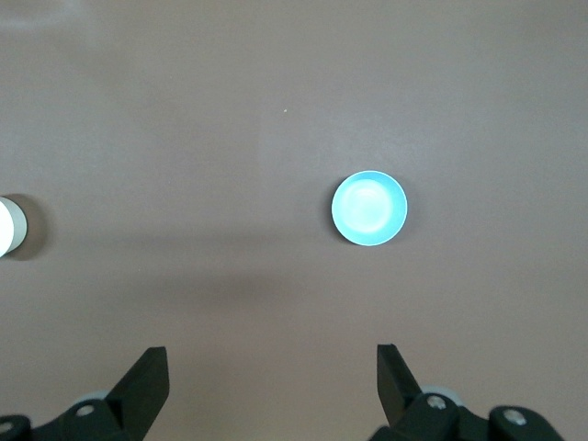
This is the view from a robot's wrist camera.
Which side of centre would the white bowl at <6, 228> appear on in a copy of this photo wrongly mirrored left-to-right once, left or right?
Right.

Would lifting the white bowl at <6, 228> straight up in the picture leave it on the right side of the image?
No.

